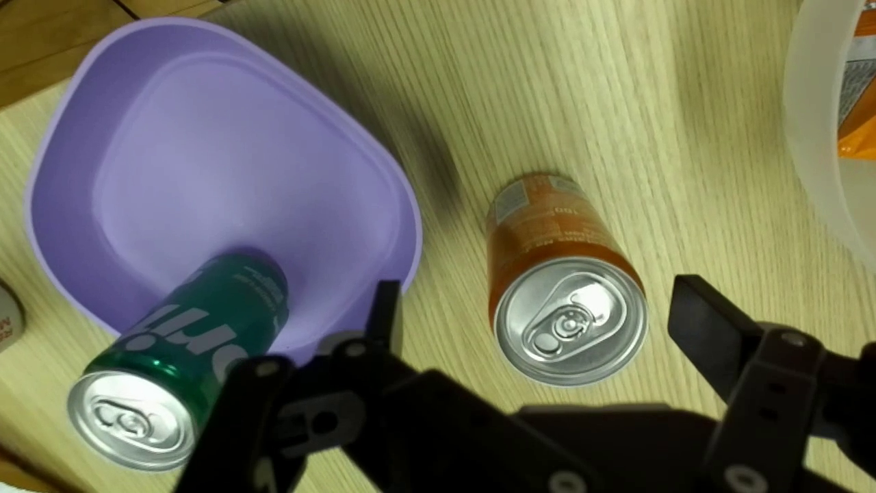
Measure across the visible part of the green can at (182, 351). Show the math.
Physical size ≈ 12.2 cm
Endpoints: (105, 455), (257, 251)
Size in the image = sqrt((257 - 105)^2 + (455 - 251)^2) = 254 px
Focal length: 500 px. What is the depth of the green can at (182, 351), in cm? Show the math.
Distance = focal length * physical size / size in the image = 500 * 12.2 / 254 = 24.0 cm
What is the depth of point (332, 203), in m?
0.274
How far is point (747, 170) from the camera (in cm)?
25.2
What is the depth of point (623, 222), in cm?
26.8
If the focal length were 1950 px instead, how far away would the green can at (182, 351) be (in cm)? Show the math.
Distance = focal length * physical size / size in the image = 1950 * 12.2 / 254 = 93.7 cm
